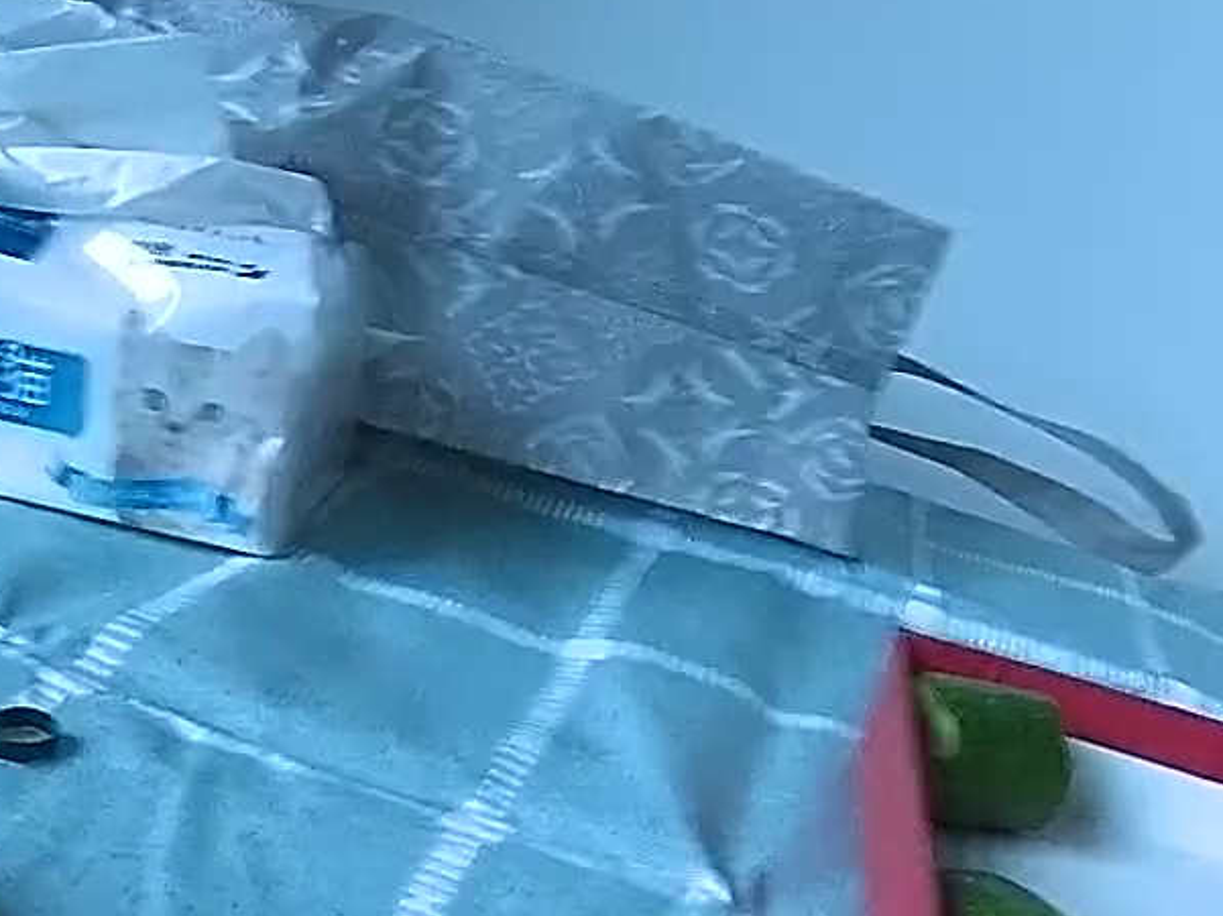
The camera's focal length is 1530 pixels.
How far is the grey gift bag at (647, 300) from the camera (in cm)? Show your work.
Real span ≈ 12.2 cm
Opposite edges: (582, 480), (709, 132)
Apparent span = √((709 - 582)² + (480 - 132)²) = 370 px
Distance = focal length × real span / apparent span = 1530 × 12.2 / 370 = 50.4 cm
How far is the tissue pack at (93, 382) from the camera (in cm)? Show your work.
Real span ≈ 8.1 cm
Opposite edges: (81, 512), (110, 212)
Apparent span = √((110 - 81)² + (512 - 212)²) = 301 px
Distance = focal length × real span / apparent span = 1530 × 8.1 / 301 = 41.2 cm
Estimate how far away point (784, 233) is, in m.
0.477
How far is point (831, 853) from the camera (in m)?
0.321
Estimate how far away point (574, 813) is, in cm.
31.3
